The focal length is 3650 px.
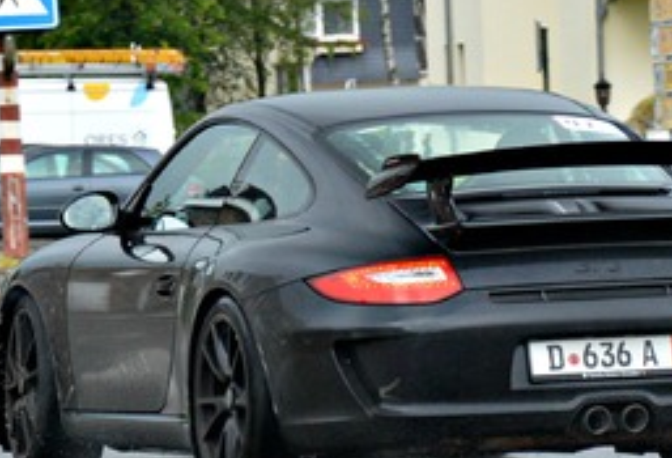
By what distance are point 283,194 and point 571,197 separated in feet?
3.46

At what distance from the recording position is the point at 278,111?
41.8ft

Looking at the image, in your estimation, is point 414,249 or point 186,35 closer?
point 414,249

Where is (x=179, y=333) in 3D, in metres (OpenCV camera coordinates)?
(-0.54, 0.36, 12.54)

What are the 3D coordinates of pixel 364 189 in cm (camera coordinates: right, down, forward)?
(9, -13, 1189)

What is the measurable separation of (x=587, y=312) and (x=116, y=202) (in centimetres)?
272

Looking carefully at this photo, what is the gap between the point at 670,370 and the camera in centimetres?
1155

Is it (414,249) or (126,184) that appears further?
(126,184)

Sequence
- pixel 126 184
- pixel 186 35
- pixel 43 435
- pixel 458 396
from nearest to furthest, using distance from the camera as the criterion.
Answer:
pixel 458 396 < pixel 43 435 < pixel 126 184 < pixel 186 35

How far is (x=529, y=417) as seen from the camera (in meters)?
11.4

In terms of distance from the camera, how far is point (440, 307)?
37.4 ft

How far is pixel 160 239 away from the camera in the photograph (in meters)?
13.0

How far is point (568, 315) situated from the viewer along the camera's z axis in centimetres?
1145

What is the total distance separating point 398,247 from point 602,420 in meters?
0.84

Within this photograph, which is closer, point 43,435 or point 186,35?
point 43,435

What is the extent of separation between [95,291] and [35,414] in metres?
0.72

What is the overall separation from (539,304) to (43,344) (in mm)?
2909

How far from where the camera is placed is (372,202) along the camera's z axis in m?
11.8

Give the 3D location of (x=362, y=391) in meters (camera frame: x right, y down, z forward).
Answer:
(0.08, 0.51, 11.47)

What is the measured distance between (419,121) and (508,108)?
38cm

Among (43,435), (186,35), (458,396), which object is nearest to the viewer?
(458,396)

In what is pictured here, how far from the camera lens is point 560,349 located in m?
11.5

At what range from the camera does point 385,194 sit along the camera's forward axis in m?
11.8
